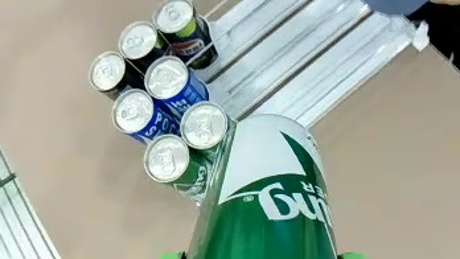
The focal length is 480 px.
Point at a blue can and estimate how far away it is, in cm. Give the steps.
Pixel: (171, 82)
Endpoints: (160, 101), (190, 71)
Span in the image = √((190 − 160)² + (101 − 71)²) = 42 px
True span ≈ 4.6 cm
Distance from the camera = focal length × true span / span in the image = 480 × 4.6 / 42 = 52.6 cm
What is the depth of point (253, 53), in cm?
65.3
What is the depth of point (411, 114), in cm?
58.5
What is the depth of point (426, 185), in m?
0.560
